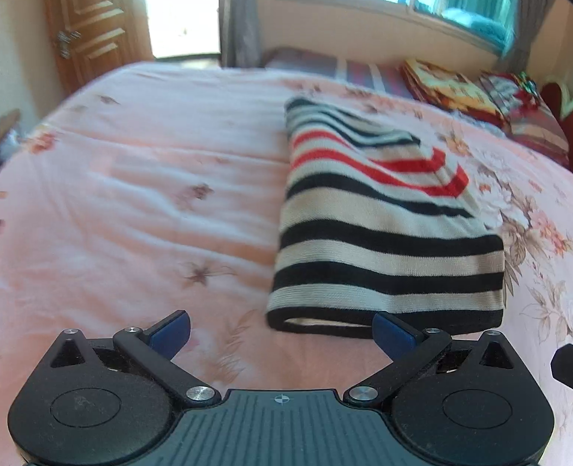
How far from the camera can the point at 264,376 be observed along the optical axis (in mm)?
174

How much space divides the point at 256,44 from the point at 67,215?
1767 mm

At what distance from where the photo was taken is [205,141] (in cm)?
33.4

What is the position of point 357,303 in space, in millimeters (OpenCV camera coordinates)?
(48, 47, 179)

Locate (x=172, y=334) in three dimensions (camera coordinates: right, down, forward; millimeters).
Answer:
(-51, 45, 111)

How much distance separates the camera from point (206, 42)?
8.398ft

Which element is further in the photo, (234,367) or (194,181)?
(194,181)

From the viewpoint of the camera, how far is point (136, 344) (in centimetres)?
7.9

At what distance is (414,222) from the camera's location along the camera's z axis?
8.38 inches

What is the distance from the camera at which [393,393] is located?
0.059 metres

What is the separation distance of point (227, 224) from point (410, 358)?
209 millimetres

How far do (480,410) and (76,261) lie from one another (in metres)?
0.303

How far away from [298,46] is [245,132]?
1.623m

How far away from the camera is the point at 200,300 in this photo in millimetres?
206

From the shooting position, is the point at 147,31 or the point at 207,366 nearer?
the point at 207,366

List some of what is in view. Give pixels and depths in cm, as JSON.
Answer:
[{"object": "small knit sweater", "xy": [375, 227], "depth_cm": 20.4}, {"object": "pink floral bedspread", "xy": [134, 212], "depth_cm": 25.5}]

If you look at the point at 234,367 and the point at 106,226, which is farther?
the point at 106,226

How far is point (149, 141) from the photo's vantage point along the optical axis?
328mm
